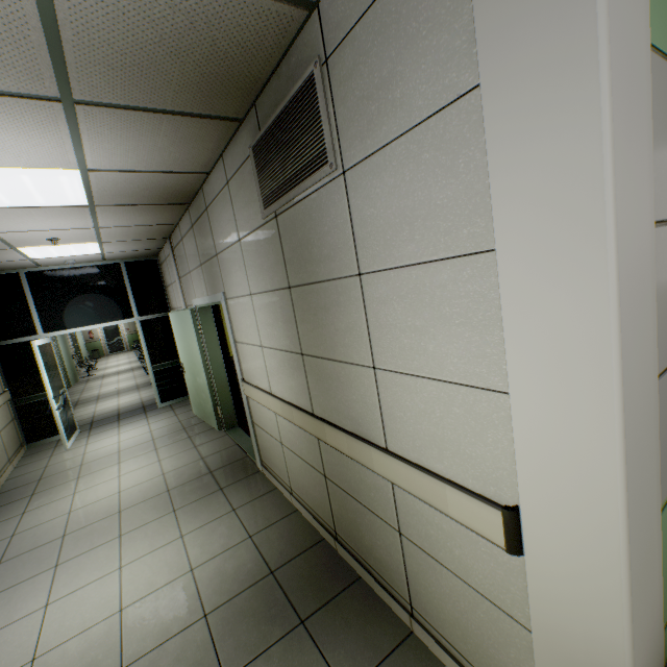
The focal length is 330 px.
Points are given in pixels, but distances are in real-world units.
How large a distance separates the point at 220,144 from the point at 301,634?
11.3ft

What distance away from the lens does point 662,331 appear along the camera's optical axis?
1119 millimetres

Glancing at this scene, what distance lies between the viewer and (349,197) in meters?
1.60

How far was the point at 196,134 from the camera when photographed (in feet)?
7.88

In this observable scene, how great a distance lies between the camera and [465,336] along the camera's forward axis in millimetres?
1236

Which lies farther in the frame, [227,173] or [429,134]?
[227,173]

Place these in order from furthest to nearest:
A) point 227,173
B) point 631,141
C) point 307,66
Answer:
point 227,173
point 307,66
point 631,141

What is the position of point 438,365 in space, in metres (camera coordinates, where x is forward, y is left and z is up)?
(1.38, -0.43, -0.13)

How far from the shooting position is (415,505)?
1719 millimetres

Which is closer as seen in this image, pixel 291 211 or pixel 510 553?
pixel 510 553

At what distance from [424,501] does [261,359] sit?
206cm

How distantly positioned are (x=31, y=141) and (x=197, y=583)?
331 centimetres

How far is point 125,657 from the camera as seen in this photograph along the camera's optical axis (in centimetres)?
211

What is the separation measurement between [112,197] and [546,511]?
164 inches

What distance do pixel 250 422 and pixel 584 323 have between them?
144 inches

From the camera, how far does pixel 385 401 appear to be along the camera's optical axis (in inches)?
68.2

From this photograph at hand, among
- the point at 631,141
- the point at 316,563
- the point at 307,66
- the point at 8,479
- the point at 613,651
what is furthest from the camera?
the point at 8,479

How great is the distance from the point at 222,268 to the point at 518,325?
317 cm

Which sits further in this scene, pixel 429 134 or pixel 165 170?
pixel 165 170

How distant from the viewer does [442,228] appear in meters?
1.21

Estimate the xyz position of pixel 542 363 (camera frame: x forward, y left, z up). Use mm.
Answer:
(998, -625, -89)

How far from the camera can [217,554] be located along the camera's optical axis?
9.30 ft

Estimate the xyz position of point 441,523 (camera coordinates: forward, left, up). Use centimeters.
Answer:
(158, -51, -90)
